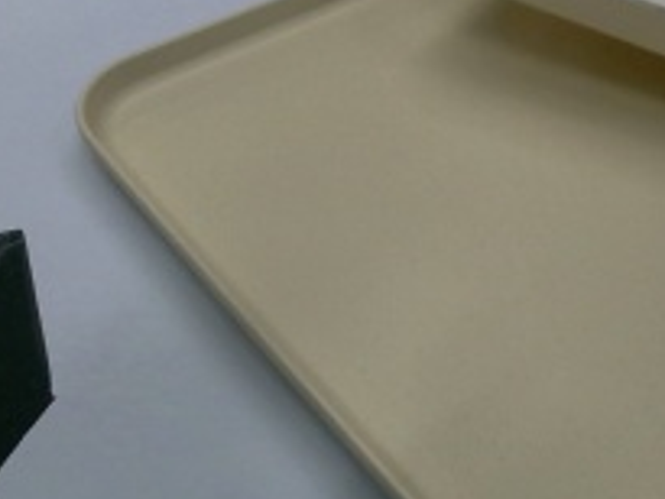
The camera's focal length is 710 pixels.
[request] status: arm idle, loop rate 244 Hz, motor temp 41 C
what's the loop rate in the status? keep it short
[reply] 244 Hz
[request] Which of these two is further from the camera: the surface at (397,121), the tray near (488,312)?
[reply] the surface at (397,121)
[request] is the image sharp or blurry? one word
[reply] Blurry
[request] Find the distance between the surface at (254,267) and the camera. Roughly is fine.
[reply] 0.21 metres
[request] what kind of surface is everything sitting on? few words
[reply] A plain, pale bluish-grey surface
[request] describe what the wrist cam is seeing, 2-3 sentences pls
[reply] A beige tray with a raised rim and rounded corner fills most of the view, and the part in frame looks empty apart from a shadow near the top right. A dark angular shape, probably part of the gripper, pokes in at the left edge. A pale surface shows around the tray.
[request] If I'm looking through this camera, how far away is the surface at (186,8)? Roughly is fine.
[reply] 0.31 metres
